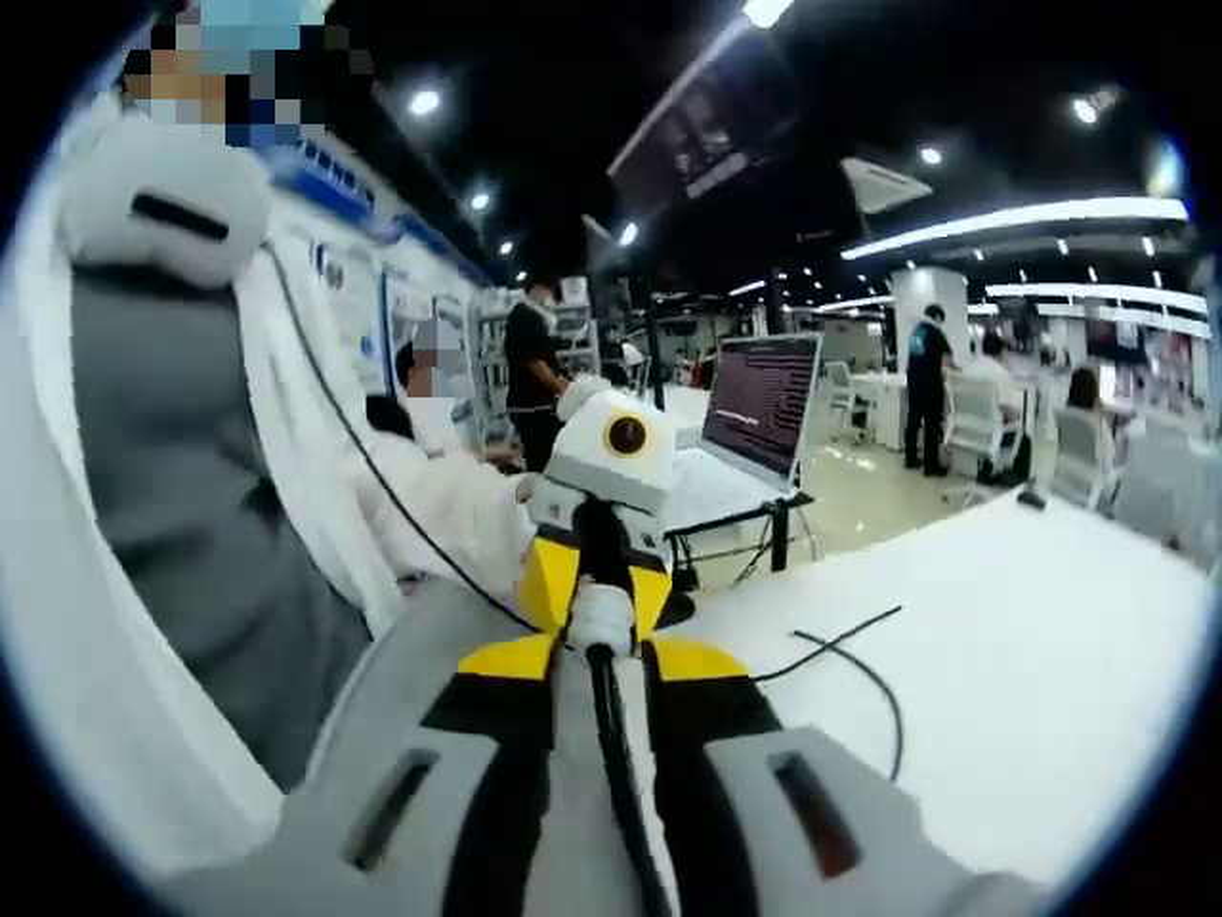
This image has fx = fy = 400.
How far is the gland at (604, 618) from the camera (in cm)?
13.1
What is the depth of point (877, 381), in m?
3.461
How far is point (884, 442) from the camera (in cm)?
349.6
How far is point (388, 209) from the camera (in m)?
2.266
